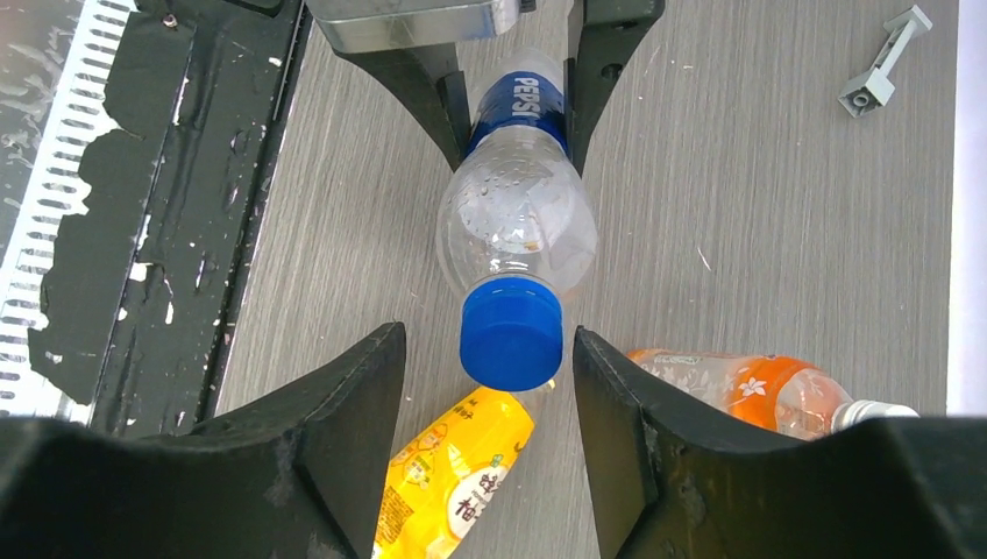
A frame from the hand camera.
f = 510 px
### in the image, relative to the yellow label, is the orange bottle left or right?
right

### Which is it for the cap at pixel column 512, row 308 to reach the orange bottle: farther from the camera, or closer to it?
farther

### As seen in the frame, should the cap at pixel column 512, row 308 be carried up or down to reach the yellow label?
down

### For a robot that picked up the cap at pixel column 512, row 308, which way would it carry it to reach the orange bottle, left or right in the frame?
right

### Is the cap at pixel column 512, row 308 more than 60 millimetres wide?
no

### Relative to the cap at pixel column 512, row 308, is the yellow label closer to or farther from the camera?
farther

